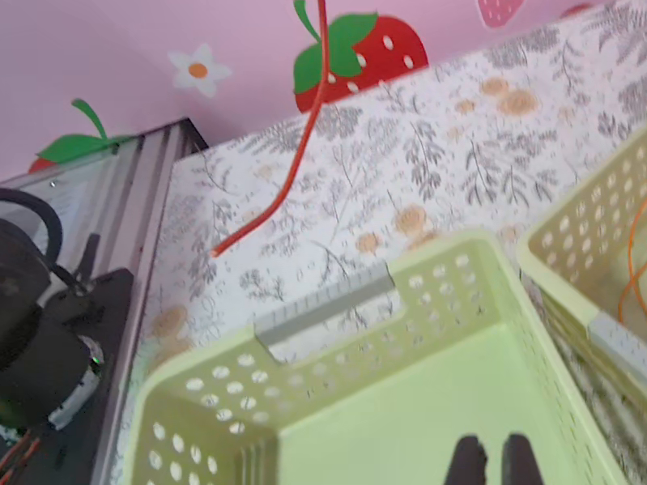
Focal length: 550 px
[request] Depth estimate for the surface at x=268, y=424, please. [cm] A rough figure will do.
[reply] 38cm, roughly.
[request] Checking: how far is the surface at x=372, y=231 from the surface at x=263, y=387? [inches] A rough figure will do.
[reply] 6in
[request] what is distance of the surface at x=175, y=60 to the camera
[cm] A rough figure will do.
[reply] Roughly 65cm from the viewpoint.
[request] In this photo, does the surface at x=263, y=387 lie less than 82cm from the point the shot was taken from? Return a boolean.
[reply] true
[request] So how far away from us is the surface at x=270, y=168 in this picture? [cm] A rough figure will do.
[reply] Estimated at 58cm.
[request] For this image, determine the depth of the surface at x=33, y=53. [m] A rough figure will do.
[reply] Somewhere near 0.64m.
